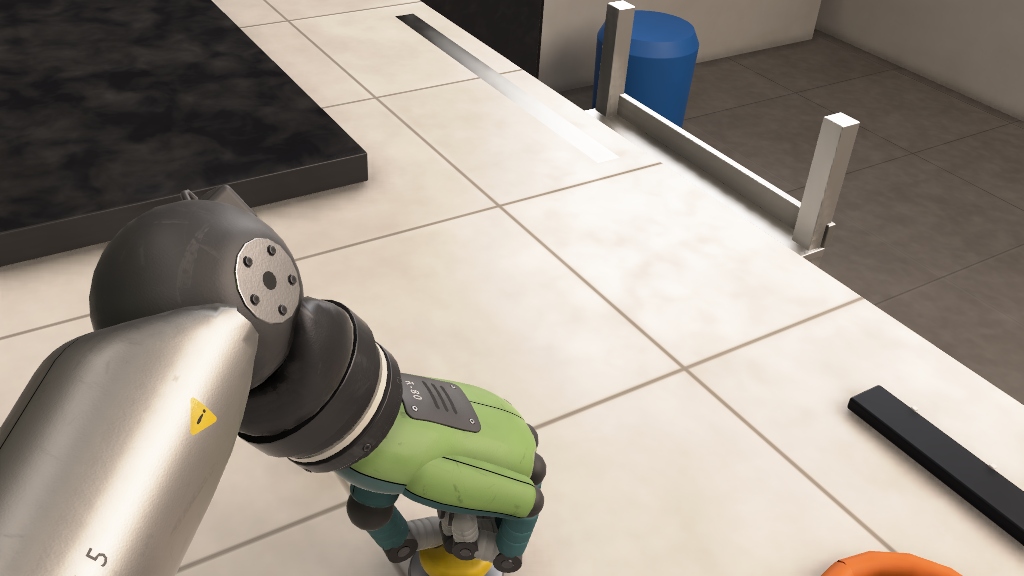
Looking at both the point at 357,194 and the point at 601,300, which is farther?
the point at 357,194

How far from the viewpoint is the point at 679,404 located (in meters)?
0.645

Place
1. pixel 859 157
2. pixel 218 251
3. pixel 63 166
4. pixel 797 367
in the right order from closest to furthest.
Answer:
pixel 218 251
pixel 797 367
pixel 63 166
pixel 859 157

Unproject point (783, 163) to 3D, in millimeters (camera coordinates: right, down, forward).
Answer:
(811, -372, 2882)

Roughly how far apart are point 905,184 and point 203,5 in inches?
89.28

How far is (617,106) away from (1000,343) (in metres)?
1.267

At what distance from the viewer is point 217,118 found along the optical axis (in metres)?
0.884

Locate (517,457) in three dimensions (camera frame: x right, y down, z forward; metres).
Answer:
(0.002, 0.076, 0.434)

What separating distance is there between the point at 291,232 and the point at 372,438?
44.2 centimetres

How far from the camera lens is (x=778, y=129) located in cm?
307.5

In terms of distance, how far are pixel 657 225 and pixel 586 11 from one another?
7.942 ft

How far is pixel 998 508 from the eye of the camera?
570 mm

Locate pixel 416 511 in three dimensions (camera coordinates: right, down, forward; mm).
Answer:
(-55, 129, 556)

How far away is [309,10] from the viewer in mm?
1218

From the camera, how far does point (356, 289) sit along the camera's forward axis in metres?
0.732

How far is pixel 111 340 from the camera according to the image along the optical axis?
294 millimetres

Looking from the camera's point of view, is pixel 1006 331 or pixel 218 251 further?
pixel 1006 331

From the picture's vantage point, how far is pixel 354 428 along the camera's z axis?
37.6 cm

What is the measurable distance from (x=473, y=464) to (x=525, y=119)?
63.0 cm

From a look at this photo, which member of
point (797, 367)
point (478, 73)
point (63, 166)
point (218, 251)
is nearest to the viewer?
point (218, 251)

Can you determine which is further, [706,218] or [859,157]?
[859,157]

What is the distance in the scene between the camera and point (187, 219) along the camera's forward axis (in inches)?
12.85

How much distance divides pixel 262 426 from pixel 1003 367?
2128 mm
